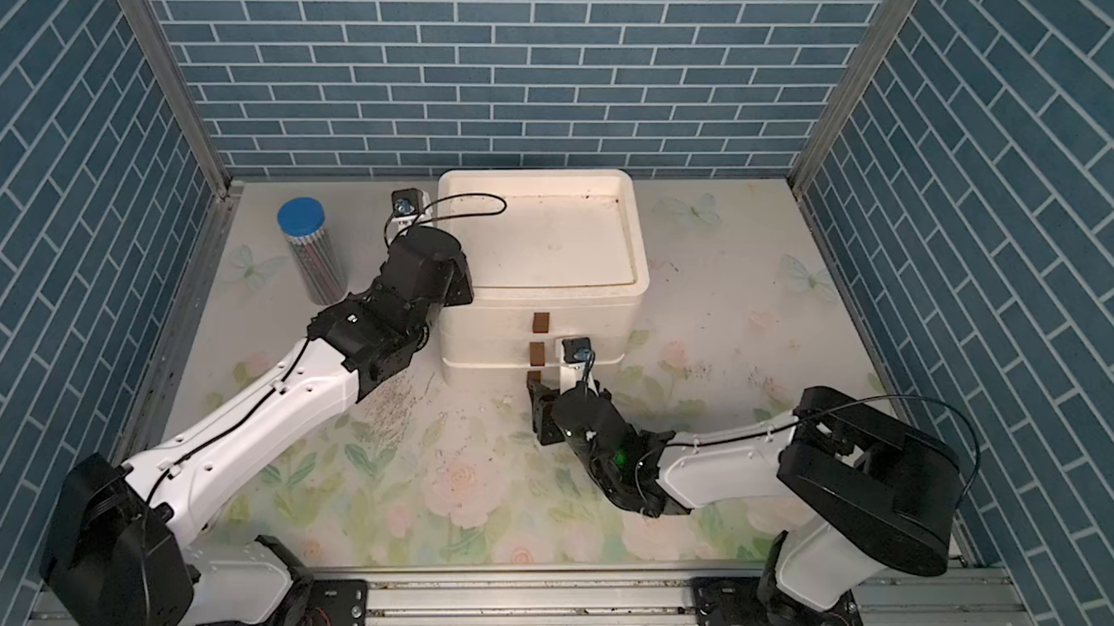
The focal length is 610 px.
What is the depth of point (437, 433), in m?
0.906
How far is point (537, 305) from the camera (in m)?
0.766
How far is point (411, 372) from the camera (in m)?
0.969
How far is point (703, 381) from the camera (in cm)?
96.5
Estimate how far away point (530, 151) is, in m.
1.220
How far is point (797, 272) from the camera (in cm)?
110.4
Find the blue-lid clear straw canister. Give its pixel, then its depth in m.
(302, 218), 0.903 m
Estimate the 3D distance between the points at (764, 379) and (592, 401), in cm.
42.4
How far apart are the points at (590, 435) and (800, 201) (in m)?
0.871
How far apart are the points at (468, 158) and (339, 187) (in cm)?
27.0
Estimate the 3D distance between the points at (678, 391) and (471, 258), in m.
0.410
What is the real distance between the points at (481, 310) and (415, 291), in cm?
20.2
